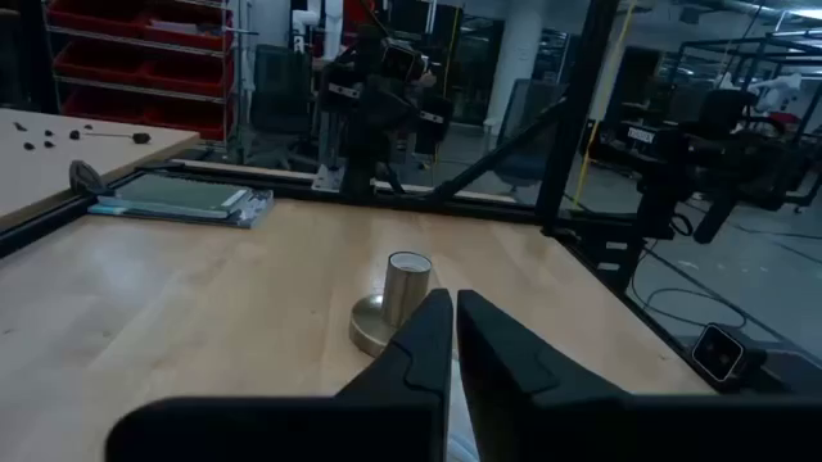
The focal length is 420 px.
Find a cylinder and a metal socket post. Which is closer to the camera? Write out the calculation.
Cylinder: at (403, 294), depth ≈ 37.0 cm
Metal socket post: at (380, 312), depth ≈ 40.7 cm
Depths: 37.0 < 40.7
Closer to the camera: cylinder
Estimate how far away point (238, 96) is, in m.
3.293
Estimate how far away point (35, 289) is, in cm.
38.4
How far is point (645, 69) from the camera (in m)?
4.351
